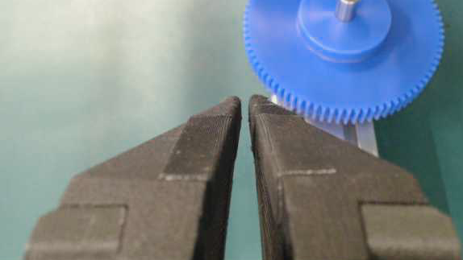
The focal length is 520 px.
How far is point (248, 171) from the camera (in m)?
0.327
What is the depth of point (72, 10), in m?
0.386
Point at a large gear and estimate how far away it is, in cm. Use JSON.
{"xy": [332, 70], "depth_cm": 30.2}
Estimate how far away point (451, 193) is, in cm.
32.0
